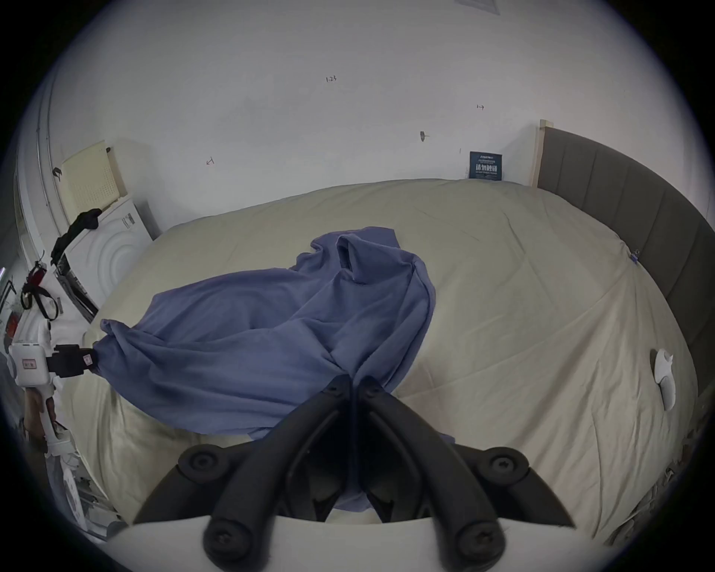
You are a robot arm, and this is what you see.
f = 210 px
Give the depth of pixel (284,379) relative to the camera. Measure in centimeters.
~19.1 cm

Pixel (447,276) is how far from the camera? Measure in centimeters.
~32.9 cm

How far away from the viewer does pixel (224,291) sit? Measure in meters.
~0.310 m

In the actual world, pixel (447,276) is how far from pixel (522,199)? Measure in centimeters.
~55.0 cm

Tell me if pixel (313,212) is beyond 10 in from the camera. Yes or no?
yes

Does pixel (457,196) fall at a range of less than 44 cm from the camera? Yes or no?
no

